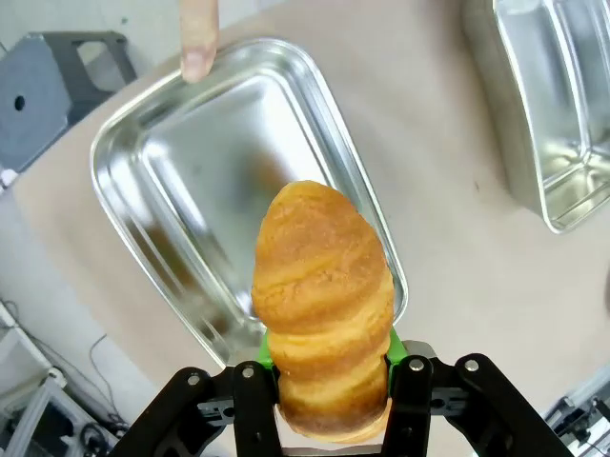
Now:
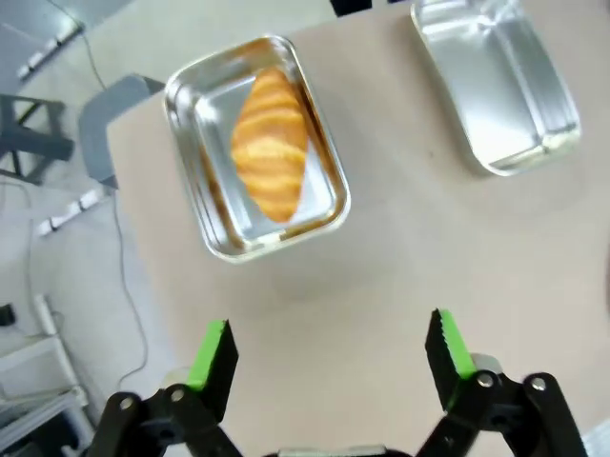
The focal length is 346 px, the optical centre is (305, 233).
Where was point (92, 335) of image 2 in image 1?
[50, 314]
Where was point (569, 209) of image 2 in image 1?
[592, 219]
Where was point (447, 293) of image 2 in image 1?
[476, 323]
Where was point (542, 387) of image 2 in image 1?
on the gripper
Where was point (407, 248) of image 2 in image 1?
[442, 291]
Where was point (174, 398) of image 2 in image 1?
on the gripper
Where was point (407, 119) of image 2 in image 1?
[452, 141]
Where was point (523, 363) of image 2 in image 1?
[532, 357]
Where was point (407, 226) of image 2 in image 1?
[443, 270]
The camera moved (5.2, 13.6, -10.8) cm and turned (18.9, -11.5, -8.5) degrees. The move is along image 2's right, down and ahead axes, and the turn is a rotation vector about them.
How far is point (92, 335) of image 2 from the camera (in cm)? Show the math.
Match in image 1: (50, 314)
Lens distortion: too large to triangulate
Estimated depth ≈ 136.4 cm
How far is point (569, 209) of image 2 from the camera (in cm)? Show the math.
Match in image 1: (592, 219)
Lens distortion: too large to triangulate
Estimated depth ≈ 29.8 cm
